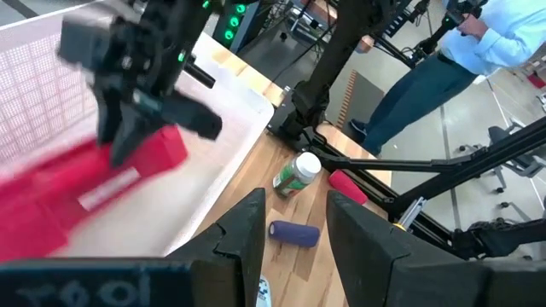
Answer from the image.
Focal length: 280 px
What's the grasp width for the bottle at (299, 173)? 59 mm
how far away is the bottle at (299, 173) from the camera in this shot 571 mm
